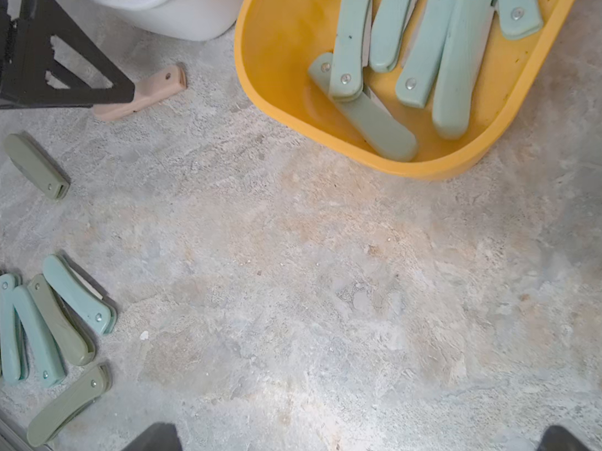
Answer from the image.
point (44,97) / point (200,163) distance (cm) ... 11
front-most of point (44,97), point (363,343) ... point (363,343)
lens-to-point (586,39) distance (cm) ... 19
